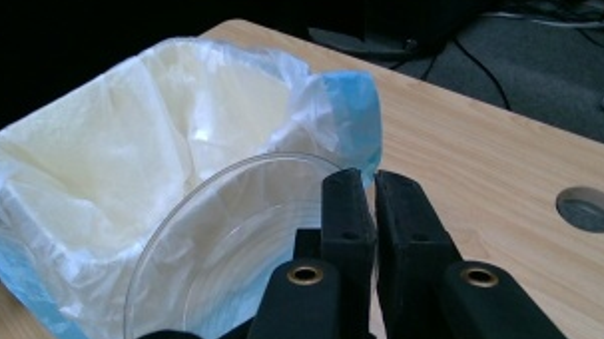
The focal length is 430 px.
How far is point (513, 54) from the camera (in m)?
1.644
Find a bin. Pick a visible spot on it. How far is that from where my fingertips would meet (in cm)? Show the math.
Where the fingertips would meet: at (364, 210), depth ~ 11.2 cm
Bin: at (108, 156), depth ~ 31.1 cm
Ahead = object depth - fingertip depth = 31.1 - 11.2 = 19.9 cm
Right of the fingertips ~ -16.8 cm
Down from the fingertips ~ -2.4 cm
Distance = sqrt(ahead**2 + right**2 + down**2) = sqrt(19.9**2 + (-16.8)**2 + (-2.4)**2) = 26.2 cm
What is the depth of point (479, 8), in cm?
179.0
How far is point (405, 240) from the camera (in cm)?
7.7
